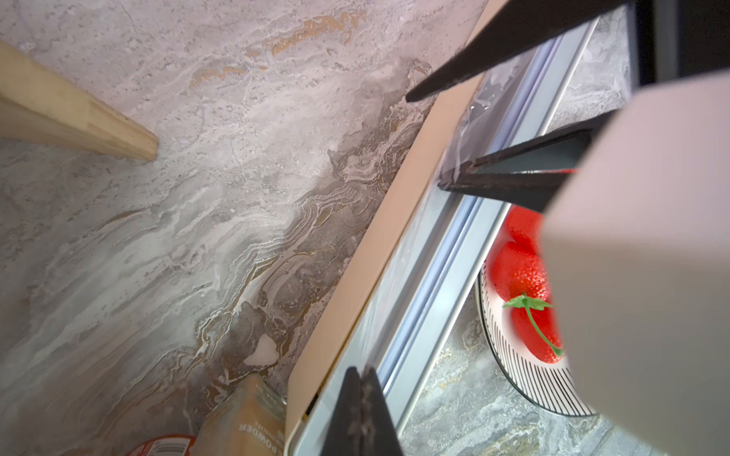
Q1. Can you measure the surface at x=524, y=93 to the surface at x=121, y=90? Reply in plain English.
A1. ~22.2 cm

Q2. depth from camera for the surface at x=161, y=129
Reply in plain English.
A2. 15.9 cm from the camera.

Q3. I want to know how far the surface at x=369, y=233 is from the camera. Reply in plain English.
A3. Close to 18.1 cm.

Q4. Distance of the surface at x=175, y=184 from the lens? Reply in plain English.
A4. The surface at x=175, y=184 sits about 16.2 cm away.

Q5. is the surface at x=519, y=356 behind the surface at x=524, y=93 depth-wise
A5. yes

Q6. How far away does the surface at x=121, y=90 sit from the point where this was shot? Reply in plain English.
A6. 15.3 cm.

Q7. Give me the range from the camera to the surface at x=225, y=59. Reply in plain English.
A7. Looks like 16.6 cm.

